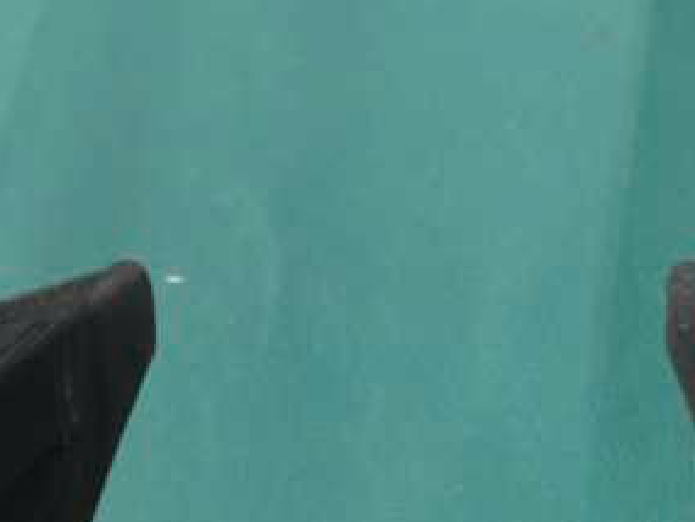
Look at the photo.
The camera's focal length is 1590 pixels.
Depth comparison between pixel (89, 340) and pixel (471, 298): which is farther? pixel (471, 298)
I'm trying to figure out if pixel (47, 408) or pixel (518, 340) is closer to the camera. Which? pixel (47, 408)
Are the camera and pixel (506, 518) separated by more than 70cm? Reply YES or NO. NO
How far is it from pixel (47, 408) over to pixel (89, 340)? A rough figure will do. approx. 1cm
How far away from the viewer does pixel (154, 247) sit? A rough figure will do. approx. 34cm
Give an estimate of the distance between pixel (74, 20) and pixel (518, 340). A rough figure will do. approx. 12cm
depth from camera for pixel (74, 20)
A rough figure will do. approx. 37cm
